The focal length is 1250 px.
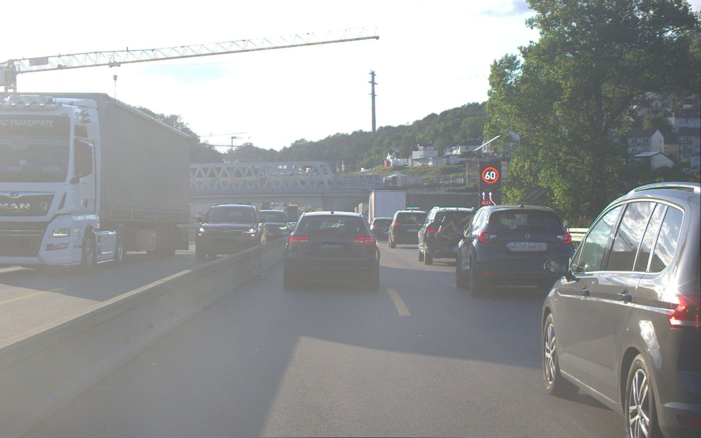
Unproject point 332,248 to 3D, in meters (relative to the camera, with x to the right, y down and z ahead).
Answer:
(-0.27, 0.57, 21.16)

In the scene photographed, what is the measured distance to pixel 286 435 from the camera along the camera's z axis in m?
8.10

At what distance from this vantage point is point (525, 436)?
8.19 meters

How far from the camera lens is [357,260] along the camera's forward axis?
20.9 m

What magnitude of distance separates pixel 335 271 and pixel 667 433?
1437 cm

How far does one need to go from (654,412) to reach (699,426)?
851 mm

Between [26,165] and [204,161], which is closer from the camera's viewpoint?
[26,165]

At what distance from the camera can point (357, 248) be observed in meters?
20.8

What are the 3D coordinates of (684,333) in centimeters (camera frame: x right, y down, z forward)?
(171, 60, 635)

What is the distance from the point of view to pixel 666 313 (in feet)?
22.1

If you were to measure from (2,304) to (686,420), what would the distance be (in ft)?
45.5

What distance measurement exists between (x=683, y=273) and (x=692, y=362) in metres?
0.48

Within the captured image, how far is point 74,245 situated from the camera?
26791 mm

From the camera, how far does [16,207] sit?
2674 cm

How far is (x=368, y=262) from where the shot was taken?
2109 cm

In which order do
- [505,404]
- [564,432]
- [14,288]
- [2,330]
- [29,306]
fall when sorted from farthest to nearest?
1. [14,288]
2. [29,306]
3. [2,330]
4. [505,404]
5. [564,432]

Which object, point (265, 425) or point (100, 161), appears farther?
point (100, 161)

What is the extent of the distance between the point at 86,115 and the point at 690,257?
863 inches

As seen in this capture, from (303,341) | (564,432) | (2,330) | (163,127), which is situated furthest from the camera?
(163,127)

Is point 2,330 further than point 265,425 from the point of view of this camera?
Yes

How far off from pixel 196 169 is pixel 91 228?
47.3 ft

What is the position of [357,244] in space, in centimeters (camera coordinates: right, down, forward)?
(16, 50, 2104)

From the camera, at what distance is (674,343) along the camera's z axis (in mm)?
6348
